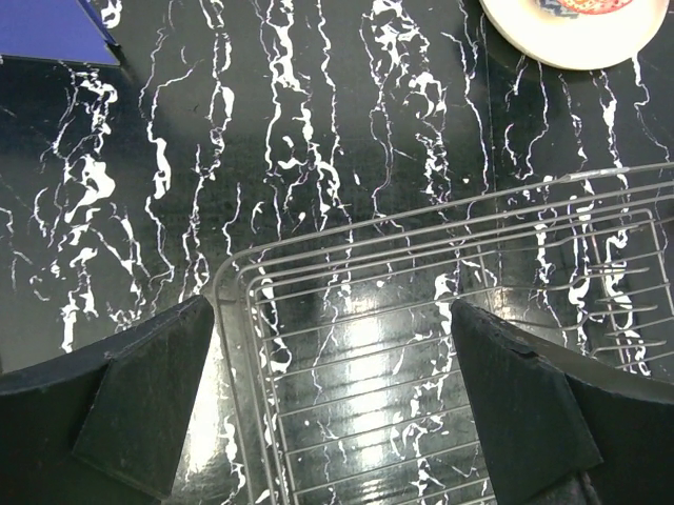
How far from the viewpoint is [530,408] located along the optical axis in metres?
0.092

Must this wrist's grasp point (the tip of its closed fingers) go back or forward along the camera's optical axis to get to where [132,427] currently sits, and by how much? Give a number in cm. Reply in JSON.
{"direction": "back", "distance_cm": 5.9}

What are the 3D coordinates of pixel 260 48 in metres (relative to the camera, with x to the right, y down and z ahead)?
(-0.070, -0.188, 0.368)

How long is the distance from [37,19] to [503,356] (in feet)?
1.249

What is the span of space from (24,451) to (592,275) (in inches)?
17.05

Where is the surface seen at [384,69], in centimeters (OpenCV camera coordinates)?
(4.3, -17.4, 38.0)

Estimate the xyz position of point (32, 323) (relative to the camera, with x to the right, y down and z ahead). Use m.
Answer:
(-0.245, 0.054, 0.325)

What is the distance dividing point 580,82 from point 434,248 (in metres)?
0.229

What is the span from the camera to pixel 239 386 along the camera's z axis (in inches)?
13.34

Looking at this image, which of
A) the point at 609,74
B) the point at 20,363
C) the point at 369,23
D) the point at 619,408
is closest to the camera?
the point at 619,408

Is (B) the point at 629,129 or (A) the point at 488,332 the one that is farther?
(B) the point at 629,129

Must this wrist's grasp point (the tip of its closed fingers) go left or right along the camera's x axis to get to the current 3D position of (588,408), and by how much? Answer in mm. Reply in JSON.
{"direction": "right", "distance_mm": 46}

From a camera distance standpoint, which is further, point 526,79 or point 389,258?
point 526,79

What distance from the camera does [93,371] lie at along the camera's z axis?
78 millimetres

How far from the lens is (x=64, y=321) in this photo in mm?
328

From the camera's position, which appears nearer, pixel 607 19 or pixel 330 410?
pixel 330 410

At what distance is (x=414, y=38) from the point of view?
0.387m

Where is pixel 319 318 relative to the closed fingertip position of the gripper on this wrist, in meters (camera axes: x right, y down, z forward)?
(-0.014, 0.034, 0.202)

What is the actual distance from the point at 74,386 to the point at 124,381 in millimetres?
17

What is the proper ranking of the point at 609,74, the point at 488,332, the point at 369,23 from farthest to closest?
the point at 609,74
the point at 369,23
the point at 488,332

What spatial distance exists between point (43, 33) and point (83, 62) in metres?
0.037

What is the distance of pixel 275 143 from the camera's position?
14.23 inches

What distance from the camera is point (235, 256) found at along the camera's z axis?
348mm

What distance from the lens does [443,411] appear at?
34.8cm

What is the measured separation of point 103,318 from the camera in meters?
0.331

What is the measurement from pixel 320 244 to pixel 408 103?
15.5cm

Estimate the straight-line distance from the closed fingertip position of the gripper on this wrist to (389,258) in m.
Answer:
0.220
